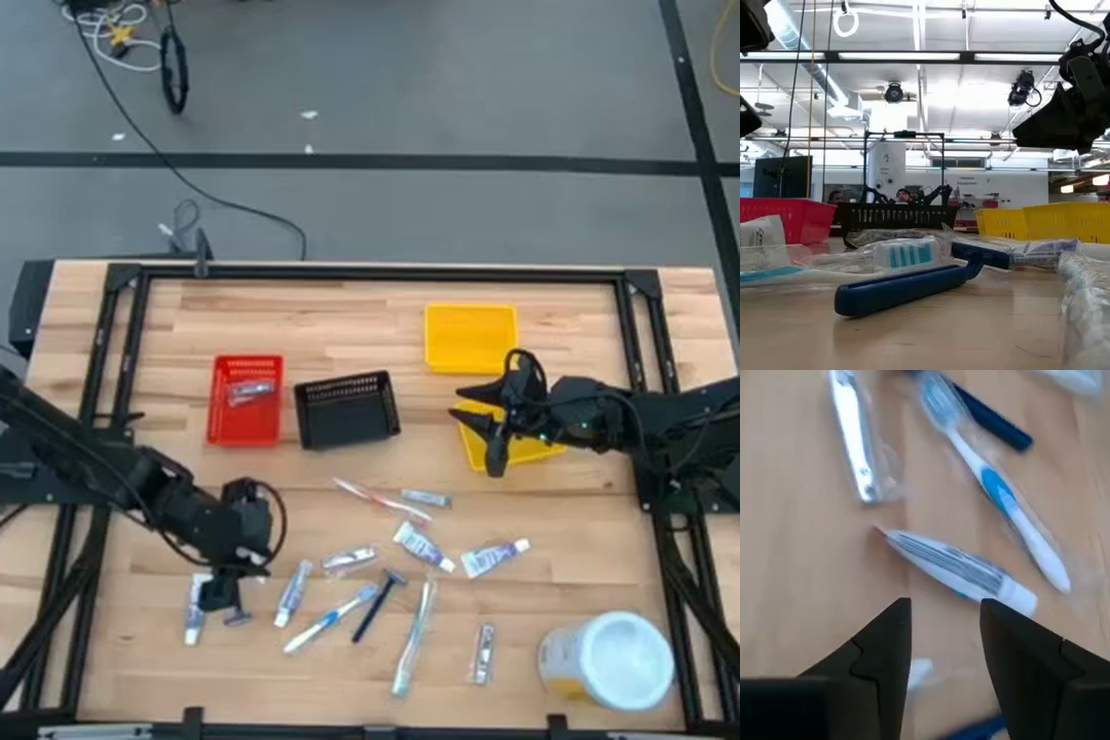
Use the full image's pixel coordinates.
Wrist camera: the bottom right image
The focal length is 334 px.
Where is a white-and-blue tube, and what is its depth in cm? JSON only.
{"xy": [961, 570], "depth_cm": 17.3}
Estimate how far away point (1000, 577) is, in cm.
18.1
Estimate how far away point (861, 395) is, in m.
0.205
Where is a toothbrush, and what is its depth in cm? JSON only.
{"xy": [998, 487], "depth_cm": 20.5}
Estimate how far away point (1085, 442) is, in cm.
25.1
